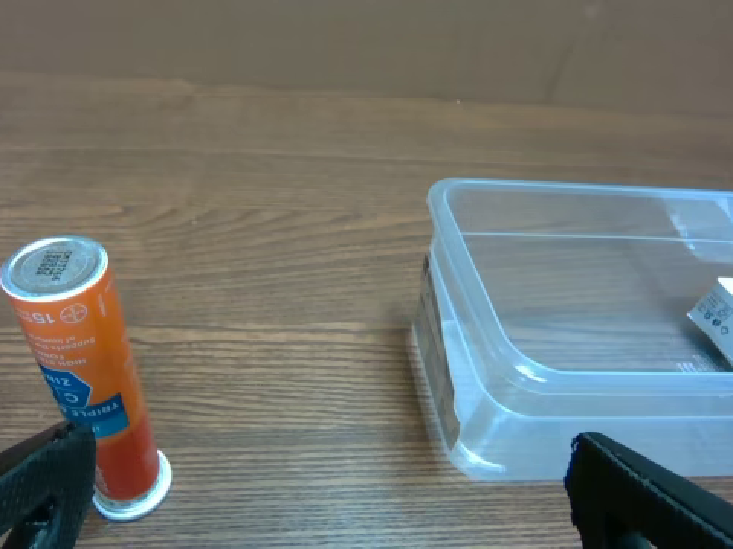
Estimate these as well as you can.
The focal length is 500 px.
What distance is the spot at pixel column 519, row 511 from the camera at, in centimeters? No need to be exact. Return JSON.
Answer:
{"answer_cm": 24}
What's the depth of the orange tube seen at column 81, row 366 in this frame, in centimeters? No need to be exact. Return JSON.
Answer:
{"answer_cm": 14}
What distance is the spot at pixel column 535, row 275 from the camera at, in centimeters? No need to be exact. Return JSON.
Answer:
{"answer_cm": 32}
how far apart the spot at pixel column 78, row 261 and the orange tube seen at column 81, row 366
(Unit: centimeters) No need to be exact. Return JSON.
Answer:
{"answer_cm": 3}
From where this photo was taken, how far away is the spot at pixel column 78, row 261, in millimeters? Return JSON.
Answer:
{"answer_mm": 131}
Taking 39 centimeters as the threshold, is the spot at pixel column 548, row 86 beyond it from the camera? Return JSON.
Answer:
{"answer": true}
